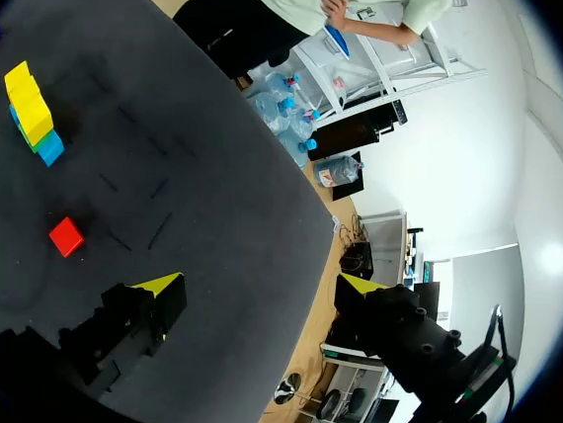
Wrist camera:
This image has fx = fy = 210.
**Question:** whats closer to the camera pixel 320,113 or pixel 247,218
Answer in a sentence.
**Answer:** Pixel 247,218 is nearer the lens.

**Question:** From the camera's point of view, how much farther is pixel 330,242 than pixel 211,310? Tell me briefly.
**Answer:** Looks like 27.8cm.

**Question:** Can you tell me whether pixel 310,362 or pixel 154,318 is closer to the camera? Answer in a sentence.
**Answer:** Pixel 154,318 is nearer the lens.

